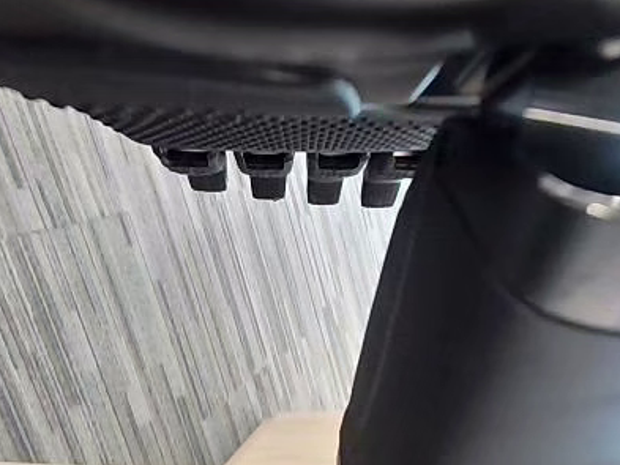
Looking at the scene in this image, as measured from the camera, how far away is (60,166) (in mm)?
875

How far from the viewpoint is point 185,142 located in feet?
0.299

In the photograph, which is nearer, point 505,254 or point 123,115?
point 505,254

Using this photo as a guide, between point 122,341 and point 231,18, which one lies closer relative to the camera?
point 231,18

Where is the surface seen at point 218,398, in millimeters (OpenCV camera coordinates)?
(-229, 413, 1152)

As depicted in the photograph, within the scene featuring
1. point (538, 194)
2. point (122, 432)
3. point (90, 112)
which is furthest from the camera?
point (122, 432)

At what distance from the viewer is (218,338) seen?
1192mm

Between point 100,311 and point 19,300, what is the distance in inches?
6.15

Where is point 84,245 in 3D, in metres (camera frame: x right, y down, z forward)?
(-0.430, 0.024, 0.890)

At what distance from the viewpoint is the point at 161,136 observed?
88 mm

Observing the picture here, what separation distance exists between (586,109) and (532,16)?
0.011 meters

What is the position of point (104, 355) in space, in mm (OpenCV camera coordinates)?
(-394, 236, 889)

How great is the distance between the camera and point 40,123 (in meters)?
0.852

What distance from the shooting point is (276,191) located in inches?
6.00

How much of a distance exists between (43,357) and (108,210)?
309 mm

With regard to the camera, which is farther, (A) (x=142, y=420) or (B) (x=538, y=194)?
(A) (x=142, y=420)

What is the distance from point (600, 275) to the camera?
0.044m

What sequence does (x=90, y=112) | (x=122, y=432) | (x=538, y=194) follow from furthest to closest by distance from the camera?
(x=122, y=432)
(x=90, y=112)
(x=538, y=194)

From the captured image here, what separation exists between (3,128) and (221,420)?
2.587 ft

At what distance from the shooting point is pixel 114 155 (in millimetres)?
993

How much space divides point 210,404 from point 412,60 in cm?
118.7

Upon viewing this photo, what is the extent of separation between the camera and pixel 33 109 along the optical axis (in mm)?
847
